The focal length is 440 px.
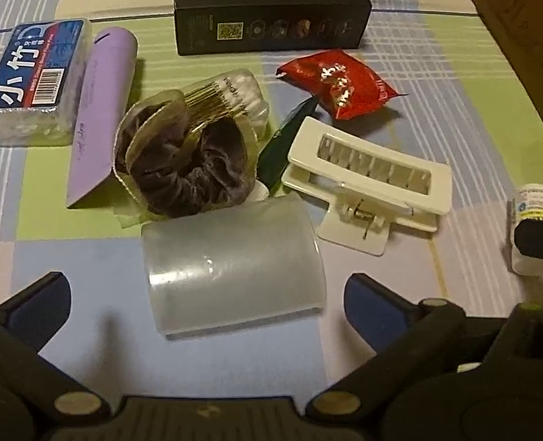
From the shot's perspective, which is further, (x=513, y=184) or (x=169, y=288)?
(x=513, y=184)

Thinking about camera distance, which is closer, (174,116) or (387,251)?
(174,116)

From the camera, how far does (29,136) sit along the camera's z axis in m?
0.22

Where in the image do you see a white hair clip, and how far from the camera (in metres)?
[370, 179], 0.212 metres

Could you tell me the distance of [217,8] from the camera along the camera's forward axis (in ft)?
0.78

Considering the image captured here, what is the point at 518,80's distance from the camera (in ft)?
1.00

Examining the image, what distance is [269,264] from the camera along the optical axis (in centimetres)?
18.4

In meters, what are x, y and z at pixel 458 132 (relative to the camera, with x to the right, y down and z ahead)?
(0.125, -0.054, 0.269)

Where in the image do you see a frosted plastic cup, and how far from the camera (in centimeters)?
(234, 267), 18.2 centimeters

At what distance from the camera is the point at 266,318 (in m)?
0.20

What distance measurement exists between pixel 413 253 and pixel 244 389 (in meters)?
0.11

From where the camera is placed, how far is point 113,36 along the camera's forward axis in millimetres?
234

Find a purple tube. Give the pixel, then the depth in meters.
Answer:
(104,113), 0.214 meters

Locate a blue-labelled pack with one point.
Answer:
(37,77)

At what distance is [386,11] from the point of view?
1.036ft

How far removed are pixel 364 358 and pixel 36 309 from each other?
0.15 m

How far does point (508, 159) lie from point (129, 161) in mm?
239

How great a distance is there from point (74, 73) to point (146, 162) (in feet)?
0.33

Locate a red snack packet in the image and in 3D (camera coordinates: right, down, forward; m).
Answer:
[341,81], at (0.041, -0.077, 0.239)

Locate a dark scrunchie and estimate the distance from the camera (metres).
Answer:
(188, 166), 0.190 metres

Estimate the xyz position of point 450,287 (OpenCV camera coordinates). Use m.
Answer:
(0.097, 0.037, 0.222)

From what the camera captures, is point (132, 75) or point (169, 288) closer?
point (169, 288)

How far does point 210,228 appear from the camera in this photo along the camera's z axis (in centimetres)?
18.8
